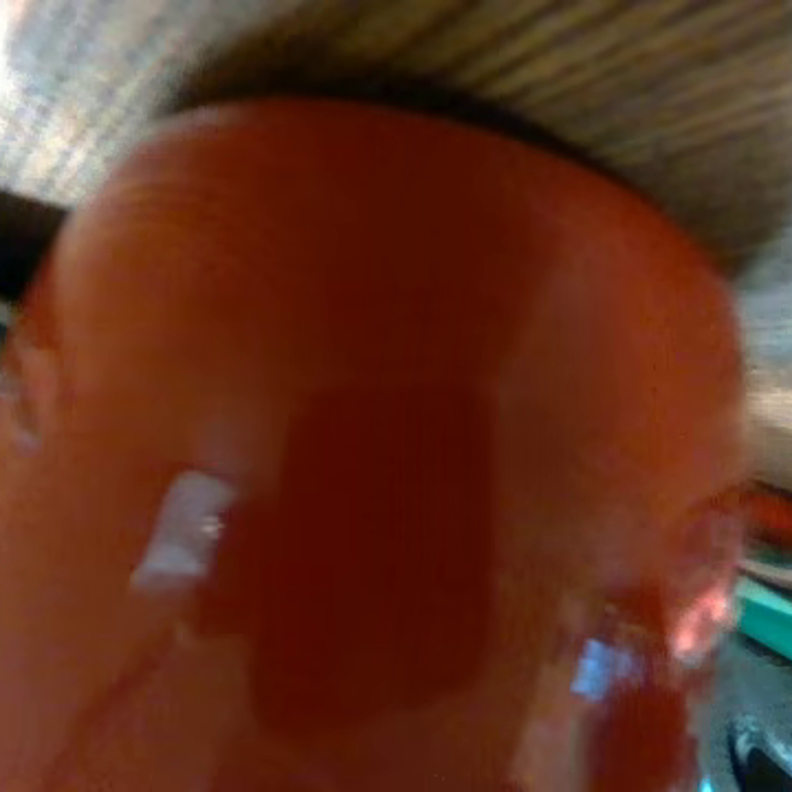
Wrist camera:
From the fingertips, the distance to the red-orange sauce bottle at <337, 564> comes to 5.1 centimeters.
